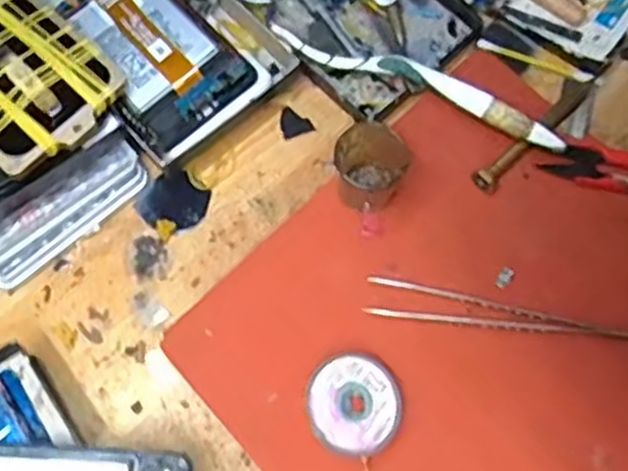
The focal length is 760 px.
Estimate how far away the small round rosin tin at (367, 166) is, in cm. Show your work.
Edges: (366, 120), (366, 211)
Real span ≈ 4.9 cm
Span in pixels = 211 − 120 = 91 px
Distance = focal length × real span ÷ span in pixels = 760 × 4.9 ÷ 91 = 40.9 cm
